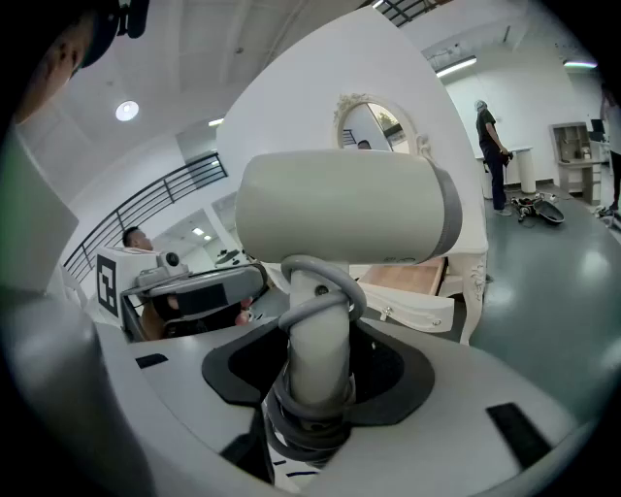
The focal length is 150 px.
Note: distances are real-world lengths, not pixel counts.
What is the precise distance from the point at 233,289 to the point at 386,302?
0.45 m

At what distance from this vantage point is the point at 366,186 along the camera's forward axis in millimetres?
74

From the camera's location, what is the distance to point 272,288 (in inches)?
105.84

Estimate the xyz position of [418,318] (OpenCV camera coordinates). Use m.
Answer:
(0.280, 0.197, 0.327)

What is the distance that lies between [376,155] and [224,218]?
4.10 metres

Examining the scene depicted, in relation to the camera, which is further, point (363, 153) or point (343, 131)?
point (343, 131)

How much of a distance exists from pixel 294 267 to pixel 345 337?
54 mm

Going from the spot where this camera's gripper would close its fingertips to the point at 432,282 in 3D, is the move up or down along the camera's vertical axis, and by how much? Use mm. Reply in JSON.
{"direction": "down", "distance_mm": 94}

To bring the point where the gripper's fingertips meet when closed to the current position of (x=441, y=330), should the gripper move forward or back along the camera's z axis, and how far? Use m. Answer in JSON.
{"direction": "forward", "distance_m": 0.169}

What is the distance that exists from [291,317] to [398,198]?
9.1 centimetres

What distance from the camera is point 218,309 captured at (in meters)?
0.10

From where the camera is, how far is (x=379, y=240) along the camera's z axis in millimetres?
78

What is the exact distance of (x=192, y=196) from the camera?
9.510 feet

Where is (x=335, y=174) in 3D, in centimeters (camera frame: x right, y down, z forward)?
(1.1, -4.0, 7.6)

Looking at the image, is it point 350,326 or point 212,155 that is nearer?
point 350,326

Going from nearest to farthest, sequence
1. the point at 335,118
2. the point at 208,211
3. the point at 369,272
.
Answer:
the point at 369,272 < the point at 335,118 < the point at 208,211

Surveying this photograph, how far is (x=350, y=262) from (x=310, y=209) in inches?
1.63

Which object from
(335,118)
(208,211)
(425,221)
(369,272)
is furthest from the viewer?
(208,211)

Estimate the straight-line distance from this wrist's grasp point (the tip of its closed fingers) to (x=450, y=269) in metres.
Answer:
0.63

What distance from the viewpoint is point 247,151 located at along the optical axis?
76.86 inches

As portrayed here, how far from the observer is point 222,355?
5.1 cm

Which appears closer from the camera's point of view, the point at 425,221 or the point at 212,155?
the point at 425,221

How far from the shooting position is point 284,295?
223.8 cm

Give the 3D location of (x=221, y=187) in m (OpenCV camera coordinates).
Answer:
(-2.400, -1.499, 3.234)

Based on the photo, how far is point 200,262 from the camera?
3414 mm

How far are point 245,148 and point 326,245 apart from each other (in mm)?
2693

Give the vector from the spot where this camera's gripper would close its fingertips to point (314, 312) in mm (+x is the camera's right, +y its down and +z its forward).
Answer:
(7, -16, -28)
